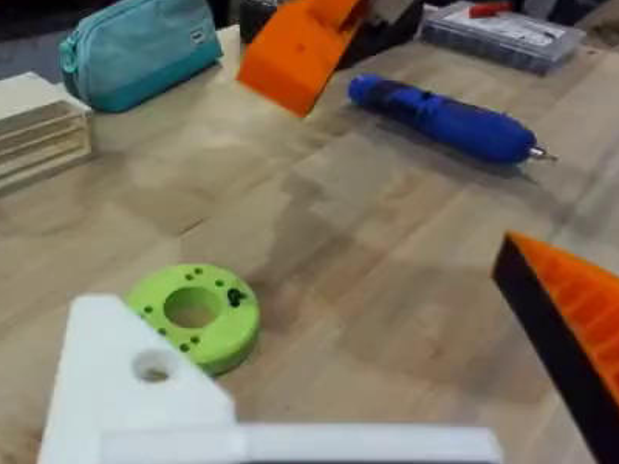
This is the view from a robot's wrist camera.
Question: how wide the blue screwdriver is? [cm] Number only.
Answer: 4.1

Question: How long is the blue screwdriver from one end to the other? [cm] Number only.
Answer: 22.1

